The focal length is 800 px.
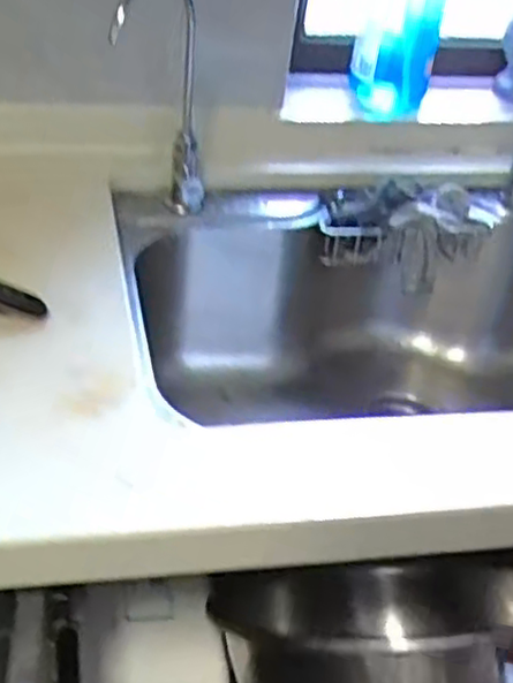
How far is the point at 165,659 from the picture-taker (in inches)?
28.14

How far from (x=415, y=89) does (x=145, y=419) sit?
78.8 cm

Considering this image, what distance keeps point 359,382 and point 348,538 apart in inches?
19.84

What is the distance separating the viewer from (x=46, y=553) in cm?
46.2

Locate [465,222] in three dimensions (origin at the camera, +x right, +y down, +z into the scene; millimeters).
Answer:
(242, -138, 960)

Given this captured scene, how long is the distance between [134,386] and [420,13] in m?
0.79

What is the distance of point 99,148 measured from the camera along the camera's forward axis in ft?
2.97

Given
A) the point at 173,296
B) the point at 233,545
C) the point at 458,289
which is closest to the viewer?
the point at 233,545

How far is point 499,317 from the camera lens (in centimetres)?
103.1

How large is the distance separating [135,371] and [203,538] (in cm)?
18.8

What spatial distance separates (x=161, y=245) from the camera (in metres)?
0.85

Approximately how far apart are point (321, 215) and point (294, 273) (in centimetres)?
7.1

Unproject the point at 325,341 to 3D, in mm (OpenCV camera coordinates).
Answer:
(82, 0, 976)

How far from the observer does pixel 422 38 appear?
1.06m

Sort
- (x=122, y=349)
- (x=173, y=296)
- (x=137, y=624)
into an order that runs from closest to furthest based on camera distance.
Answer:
(x=122, y=349), (x=137, y=624), (x=173, y=296)

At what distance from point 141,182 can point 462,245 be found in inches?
15.16

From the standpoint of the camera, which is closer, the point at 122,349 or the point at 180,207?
the point at 122,349

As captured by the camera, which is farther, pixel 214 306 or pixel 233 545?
pixel 214 306

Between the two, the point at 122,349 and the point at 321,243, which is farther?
the point at 321,243

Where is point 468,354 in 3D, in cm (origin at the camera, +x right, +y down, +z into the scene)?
(26.9, 1.7, 104.6)

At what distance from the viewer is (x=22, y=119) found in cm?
88.9

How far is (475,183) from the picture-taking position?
3.306 ft

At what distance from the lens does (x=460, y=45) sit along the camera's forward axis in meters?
1.14
